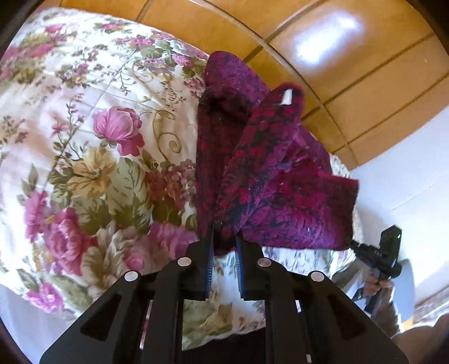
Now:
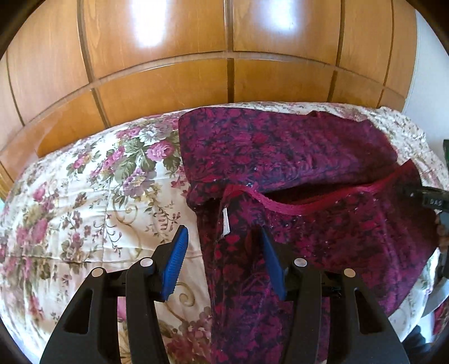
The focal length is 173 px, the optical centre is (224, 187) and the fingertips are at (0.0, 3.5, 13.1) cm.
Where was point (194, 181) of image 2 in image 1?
[220, 84]
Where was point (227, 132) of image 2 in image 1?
[243, 78]
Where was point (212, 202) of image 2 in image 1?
[220, 102]
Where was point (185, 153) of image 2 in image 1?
[213, 69]
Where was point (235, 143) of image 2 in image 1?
[245, 86]
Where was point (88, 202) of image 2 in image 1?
[110, 52]
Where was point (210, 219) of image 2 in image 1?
[211, 112]
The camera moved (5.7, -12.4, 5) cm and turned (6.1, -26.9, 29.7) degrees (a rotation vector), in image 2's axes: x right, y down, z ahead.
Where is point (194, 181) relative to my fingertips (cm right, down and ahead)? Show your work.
Same point in image 1: (220, 84)
Lens distortion: too large to triangulate
Depth by eye ~ 17.3 cm
Right of the camera = (x - centre x) * depth / focal length = (194 - 224) * 17.3 / 173 = -3.0 cm
Down from the camera = (y - centre y) * depth / focal length = (181 - 187) * 17.3 / 173 = -0.6 cm
From the fingertips = (right, down, depth) - fingertips = (-3.0, -0.6, 17.3) - (0.0, 3.5, 13.1) = (-3.0, -4.1, 4.2) cm
If I closed now, would that point be between the fingertips? no
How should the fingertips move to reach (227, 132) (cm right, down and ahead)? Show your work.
Same point in image 1: (243, 78)
Lens distortion: too large to triangulate
Depth by eye ~ 22.0 cm
Right of the camera ~ 0.4 cm
Down from the camera ~ -7.3 cm
From the fingertips = (right, down, depth) - fingertips = (0.4, -7.3, 22.0) - (0.0, 3.5, 13.1) = (0.4, -10.8, 8.9) cm
If I closed now, would that point be between the fingertips? no
